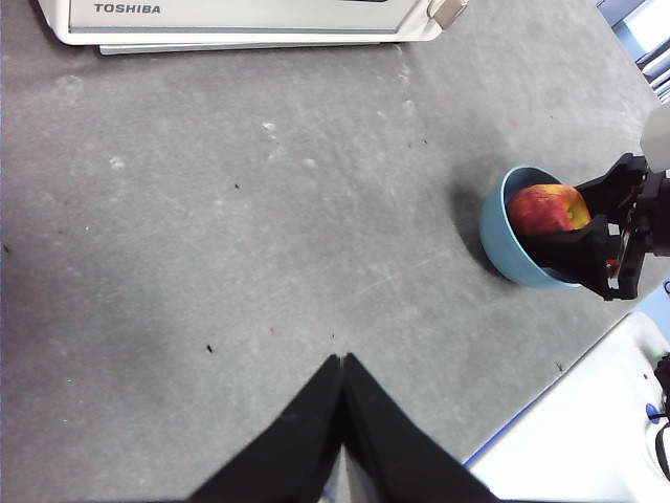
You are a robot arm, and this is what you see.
- Quick one: depth of the apple at (544, 208)?
- about 40.9 centimeters
- Quick one: depth of the oven at (242, 16)?
- about 36.1 centimeters
- Quick one: depth of the bowl at (497, 236)?
- about 41.3 centimeters
- need to line the fingers up with the apple at (544, 208), which way, left or right?
- right
- Is the bowl at (497, 236) left or right of the robot hand?
- right
